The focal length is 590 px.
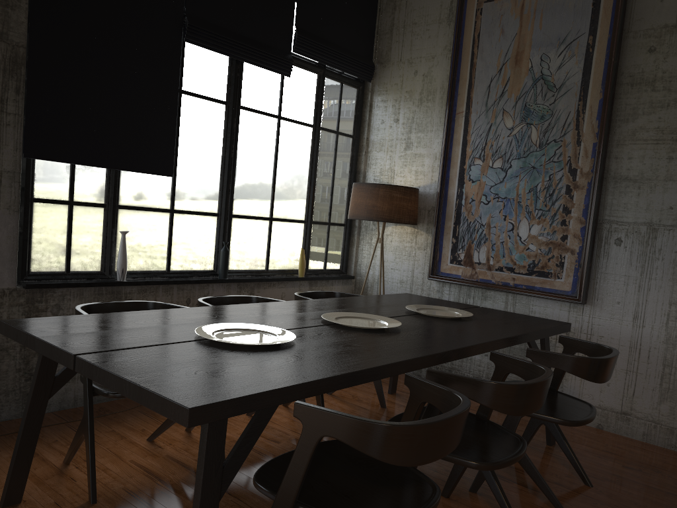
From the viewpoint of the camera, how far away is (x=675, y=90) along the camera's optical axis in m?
4.88

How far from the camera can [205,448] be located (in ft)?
7.00

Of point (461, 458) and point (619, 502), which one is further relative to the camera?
point (619, 502)

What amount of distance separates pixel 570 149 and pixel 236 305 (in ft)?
11.2

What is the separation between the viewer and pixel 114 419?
4440mm

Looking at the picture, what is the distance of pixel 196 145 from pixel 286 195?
1.23m

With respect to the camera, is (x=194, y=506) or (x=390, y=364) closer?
(x=194, y=506)

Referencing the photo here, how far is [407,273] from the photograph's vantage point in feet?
21.7

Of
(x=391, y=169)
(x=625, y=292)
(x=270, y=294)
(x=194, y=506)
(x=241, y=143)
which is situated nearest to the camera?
(x=194, y=506)

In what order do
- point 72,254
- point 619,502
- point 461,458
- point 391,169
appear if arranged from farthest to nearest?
point 391,169 → point 72,254 → point 619,502 → point 461,458

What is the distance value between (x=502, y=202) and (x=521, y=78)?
120 centimetres

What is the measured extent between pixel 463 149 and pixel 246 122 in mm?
2231

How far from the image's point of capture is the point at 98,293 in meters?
4.64

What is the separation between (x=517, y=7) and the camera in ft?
18.7

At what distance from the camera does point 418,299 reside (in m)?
5.34

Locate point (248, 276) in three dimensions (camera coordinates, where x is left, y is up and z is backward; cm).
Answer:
(90, -4, -590)

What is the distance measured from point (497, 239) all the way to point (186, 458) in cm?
360

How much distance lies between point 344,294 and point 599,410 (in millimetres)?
2534

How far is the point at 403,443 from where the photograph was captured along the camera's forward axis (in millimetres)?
2025

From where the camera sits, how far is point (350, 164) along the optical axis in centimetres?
692

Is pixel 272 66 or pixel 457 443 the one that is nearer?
pixel 457 443

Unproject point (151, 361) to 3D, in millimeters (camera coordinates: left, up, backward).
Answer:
(785, -372, -2464)

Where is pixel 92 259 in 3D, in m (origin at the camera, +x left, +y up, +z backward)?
(1.96, 0.11, -4.67)
